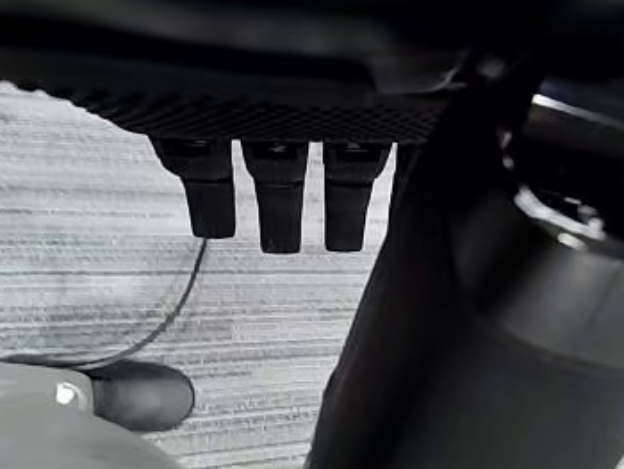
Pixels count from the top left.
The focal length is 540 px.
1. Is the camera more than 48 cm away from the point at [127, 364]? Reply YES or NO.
YES
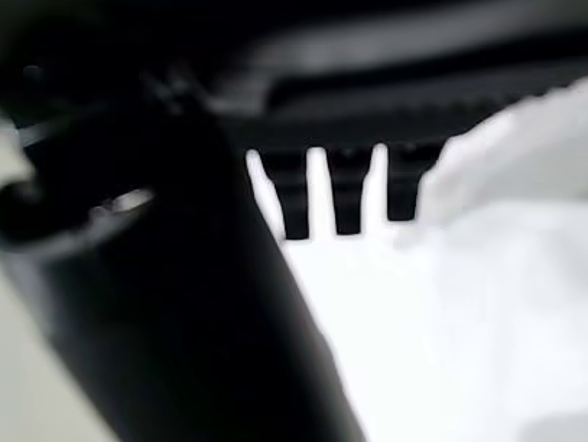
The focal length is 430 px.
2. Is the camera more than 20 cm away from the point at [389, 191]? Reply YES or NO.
NO
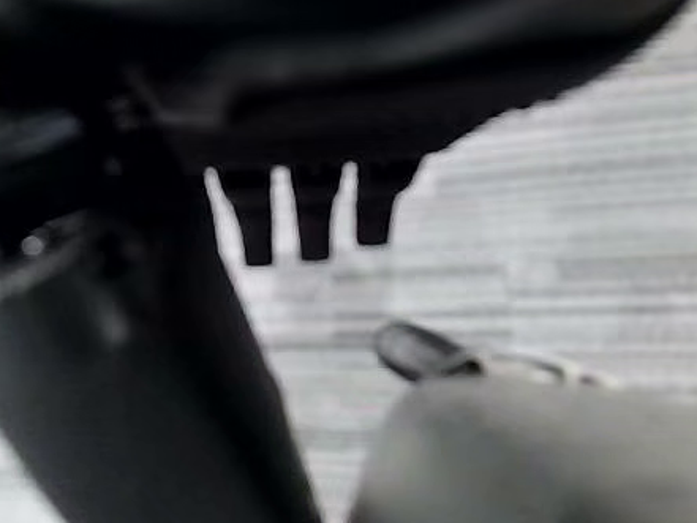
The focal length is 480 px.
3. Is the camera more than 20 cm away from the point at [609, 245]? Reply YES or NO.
YES
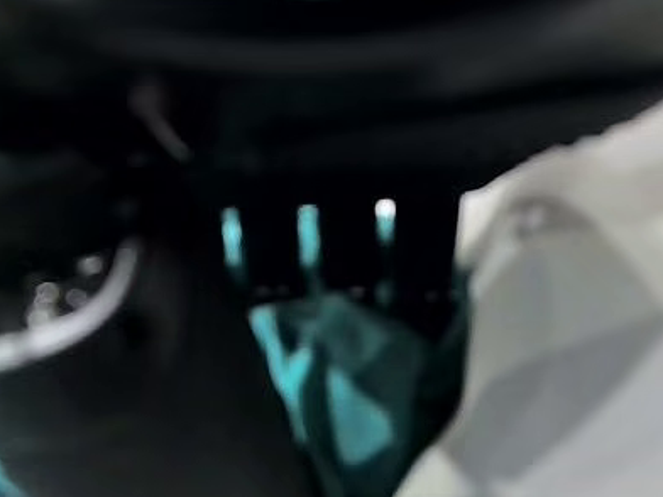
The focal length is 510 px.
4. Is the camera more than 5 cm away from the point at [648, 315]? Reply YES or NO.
YES
